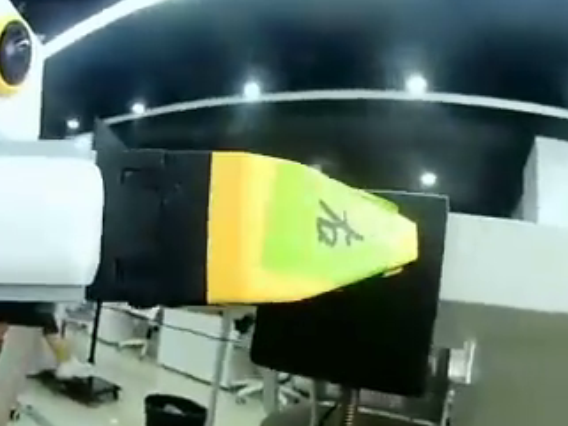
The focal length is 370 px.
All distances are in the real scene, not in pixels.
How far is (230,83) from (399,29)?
1.86 meters

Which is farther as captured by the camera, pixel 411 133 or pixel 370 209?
pixel 411 133

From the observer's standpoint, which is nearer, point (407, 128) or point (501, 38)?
point (501, 38)

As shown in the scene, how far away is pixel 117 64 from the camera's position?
3.72m

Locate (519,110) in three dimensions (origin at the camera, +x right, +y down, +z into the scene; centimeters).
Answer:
(192.4, -94.6, 262.8)

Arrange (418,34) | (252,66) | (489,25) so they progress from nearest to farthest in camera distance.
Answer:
(489,25) → (418,34) → (252,66)

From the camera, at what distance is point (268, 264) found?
0.201 ft

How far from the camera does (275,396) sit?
1.01m

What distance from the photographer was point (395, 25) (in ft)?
8.44

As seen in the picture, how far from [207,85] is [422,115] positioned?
2.26 m

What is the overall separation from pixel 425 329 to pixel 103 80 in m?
4.84

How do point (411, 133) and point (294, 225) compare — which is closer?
point (294, 225)

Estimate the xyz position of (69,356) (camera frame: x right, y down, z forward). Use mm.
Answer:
(-1291, 765, 1814)

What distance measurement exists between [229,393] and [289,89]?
2905 mm

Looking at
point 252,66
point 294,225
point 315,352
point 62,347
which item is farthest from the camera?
point 252,66

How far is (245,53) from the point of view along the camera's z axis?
332.2 cm

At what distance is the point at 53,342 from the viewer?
176.7 centimetres

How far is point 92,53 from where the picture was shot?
11.662 feet

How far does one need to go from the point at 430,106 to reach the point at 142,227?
3630 mm

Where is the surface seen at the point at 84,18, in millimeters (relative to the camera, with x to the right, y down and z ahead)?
(-1819, -1755, 2639)

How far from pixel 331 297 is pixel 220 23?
346.3 cm

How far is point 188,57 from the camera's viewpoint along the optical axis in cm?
351.0

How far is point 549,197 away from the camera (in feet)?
8.33
